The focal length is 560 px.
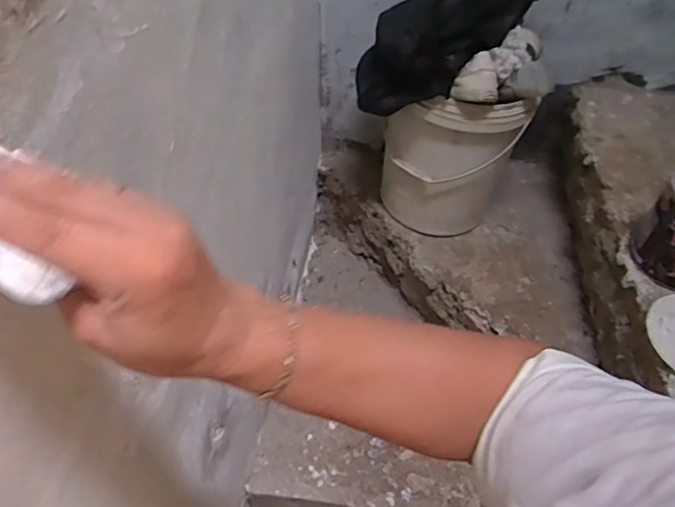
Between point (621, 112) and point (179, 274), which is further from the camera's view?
point (621, 112)

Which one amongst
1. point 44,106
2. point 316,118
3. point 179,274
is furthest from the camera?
point 316,118

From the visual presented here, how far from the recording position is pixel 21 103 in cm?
34.7

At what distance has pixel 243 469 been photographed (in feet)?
3.519

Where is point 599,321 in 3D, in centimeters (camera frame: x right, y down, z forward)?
(48.2, 12.5, 98.5)

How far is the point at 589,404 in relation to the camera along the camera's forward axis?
299 mm

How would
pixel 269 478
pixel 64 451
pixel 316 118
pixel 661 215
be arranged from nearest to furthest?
pixel 64 451 → pixel 661 215 → pixel 269 478 → pixel 316 118

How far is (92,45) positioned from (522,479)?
39.9 centimetres

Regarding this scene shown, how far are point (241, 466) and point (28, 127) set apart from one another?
2.843ft

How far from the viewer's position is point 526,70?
93.9 cm

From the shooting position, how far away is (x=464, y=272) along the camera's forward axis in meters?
1.143

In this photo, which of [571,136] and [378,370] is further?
[571,136]

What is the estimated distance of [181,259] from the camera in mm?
251

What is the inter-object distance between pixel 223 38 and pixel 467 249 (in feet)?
2.360

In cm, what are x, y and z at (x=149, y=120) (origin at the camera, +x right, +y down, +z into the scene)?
(-16.2, -11.6, 50.3)

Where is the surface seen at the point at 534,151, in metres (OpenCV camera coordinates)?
(0.485, -0.251, 1.337)

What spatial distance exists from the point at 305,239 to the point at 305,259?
0.181 ft

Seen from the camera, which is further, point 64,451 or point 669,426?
point 64,451

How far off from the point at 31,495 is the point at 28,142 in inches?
9.64

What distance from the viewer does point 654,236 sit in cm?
83.8

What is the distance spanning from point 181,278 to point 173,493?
0.540 metres

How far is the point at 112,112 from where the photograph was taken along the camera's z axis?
0.443 m

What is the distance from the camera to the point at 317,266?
1366 mm
